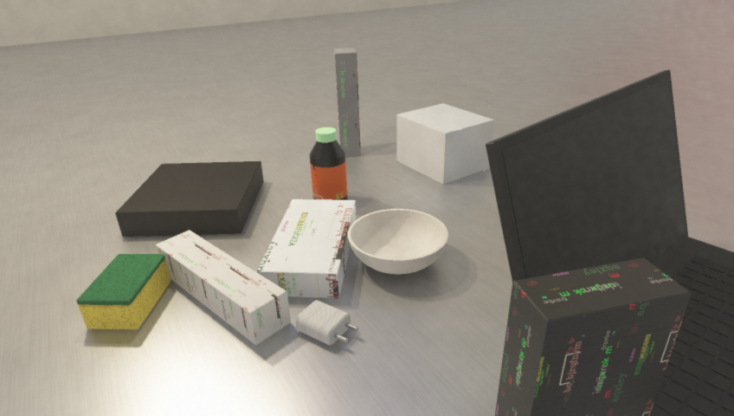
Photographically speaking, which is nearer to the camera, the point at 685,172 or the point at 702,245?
the point at 702,245

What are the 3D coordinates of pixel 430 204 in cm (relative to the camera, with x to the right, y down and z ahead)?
(9.9, -0.6, 76.4)

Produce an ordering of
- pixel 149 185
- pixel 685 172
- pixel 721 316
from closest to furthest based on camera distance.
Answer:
pixel 721 316 < pixel 149 185 < pixel 685 172

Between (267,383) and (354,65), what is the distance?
586 mm

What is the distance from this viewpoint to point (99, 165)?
94.7 cm

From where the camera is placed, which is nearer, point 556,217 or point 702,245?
point 556,217

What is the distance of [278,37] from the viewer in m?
2.27

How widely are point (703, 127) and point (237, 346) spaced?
1039 mm

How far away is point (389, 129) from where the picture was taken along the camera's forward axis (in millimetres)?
1082

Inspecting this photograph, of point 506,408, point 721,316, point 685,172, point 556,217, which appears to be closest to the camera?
point 506,408

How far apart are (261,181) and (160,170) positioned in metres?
0.17

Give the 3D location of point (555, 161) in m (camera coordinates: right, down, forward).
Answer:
(0.170, -0.042, 0.445)

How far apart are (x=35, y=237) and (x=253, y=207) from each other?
30.9 cm

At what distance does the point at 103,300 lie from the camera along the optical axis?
1.674ft

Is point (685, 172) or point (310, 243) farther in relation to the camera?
point (685, 172)

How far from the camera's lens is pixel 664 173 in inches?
23.15

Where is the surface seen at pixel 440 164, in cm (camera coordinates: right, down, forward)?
(12.1, -7.2, 81.6)

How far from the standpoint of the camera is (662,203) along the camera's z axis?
0.59 meters

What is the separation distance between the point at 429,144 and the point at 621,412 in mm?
574

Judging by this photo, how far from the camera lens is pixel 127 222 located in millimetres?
691

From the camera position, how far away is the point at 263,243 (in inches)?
26.56

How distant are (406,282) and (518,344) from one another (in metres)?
0.31

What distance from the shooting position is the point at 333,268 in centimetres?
55.7
